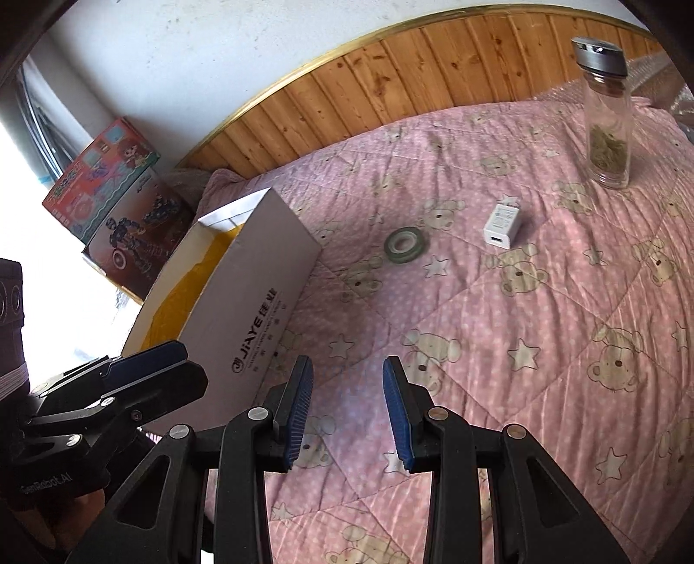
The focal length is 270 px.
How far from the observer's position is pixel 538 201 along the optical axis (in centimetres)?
23.4

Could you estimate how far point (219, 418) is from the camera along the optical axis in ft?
0.79

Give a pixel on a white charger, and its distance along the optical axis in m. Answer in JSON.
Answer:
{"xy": [503, 224], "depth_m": 0.225}

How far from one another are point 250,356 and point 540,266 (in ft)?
1.02

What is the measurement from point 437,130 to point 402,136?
0.260 feet

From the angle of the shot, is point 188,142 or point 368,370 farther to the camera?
point 188,142

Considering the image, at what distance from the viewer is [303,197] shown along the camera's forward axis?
0.51 m

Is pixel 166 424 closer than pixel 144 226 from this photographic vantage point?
Yes

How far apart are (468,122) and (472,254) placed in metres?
0.34

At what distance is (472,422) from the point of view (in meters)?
0.17

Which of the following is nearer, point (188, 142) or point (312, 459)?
point (312, 459)

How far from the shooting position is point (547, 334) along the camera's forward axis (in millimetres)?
169

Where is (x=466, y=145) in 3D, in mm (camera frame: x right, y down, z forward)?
(195, -242, 354)

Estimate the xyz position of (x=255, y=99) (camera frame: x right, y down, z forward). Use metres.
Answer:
(-0.242, -0.518, 0.542)

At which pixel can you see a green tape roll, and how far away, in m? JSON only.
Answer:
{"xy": [406, 244], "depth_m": 0.299}

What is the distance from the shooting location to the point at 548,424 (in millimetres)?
133

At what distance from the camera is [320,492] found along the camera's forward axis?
18.6cm

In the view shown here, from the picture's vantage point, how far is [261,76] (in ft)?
1.58

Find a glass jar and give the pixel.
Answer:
(607, 113)

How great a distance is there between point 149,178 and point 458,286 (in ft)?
3.58
